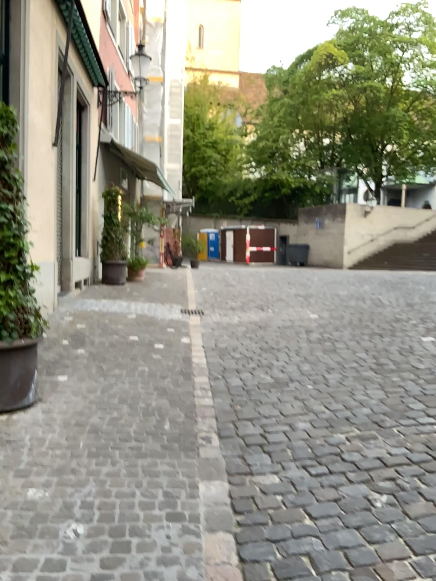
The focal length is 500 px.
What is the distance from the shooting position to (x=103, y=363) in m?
4.82

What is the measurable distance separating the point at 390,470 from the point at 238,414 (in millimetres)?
1235

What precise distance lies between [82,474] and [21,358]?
3.98ft

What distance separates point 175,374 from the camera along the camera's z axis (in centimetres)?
463

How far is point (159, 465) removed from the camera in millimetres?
2916

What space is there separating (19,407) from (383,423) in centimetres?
260

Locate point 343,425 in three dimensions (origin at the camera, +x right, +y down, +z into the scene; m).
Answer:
(0.89, 0.96, 3.55)

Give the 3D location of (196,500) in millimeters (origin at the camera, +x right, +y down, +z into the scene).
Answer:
(-110, 1082, 2591)

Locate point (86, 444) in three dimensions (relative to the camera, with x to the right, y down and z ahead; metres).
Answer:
(-0.81, 0.96, 3.12)

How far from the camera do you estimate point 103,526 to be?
2320 millimetres

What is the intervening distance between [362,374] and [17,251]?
10.5ft

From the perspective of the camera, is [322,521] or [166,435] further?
[166,435]

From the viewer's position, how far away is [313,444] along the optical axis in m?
3.26

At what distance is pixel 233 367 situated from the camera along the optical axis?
4.96 meters

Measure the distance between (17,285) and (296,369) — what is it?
8.81 feet

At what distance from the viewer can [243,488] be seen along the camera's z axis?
2.72 m

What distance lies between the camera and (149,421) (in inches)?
140

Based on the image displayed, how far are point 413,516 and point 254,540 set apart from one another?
0.79 meters

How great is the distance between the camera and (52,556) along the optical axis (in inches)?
83.3
